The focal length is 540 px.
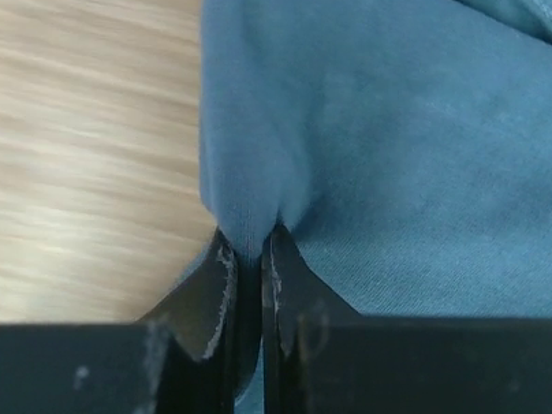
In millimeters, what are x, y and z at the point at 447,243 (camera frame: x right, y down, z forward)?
(52, 11, 165)

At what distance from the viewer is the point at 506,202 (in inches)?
6.38

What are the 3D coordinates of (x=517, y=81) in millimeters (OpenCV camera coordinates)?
(67, -35, 147)

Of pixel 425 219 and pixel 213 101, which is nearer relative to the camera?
pixel 213 101

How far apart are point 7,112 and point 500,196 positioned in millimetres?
144

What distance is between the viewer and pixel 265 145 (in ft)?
0.48

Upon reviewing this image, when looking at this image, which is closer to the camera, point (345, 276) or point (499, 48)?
point (499, 48)

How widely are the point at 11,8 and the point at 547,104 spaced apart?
0.15 meters

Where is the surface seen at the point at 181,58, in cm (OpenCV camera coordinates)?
(-2.5, -4.0, 14.0)

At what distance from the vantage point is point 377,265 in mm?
167

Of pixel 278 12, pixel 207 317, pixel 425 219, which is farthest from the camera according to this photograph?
pixel 425 219

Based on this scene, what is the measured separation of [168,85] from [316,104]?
41 mm

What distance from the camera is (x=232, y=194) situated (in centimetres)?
14.3

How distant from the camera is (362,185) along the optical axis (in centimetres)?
15.9

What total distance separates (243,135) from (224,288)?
0.06 meters

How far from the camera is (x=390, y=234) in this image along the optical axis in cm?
16.4

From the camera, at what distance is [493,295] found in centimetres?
17.3

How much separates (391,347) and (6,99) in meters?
0.14

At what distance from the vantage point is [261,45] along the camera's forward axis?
0.457 feet

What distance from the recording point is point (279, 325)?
7.9 centimetres

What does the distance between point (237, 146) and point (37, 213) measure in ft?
0.21

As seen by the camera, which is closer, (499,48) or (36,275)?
(499,48)

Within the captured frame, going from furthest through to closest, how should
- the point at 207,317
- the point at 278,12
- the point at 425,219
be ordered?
the point at 425,219 > the point at 278,12 > the point at 207,317
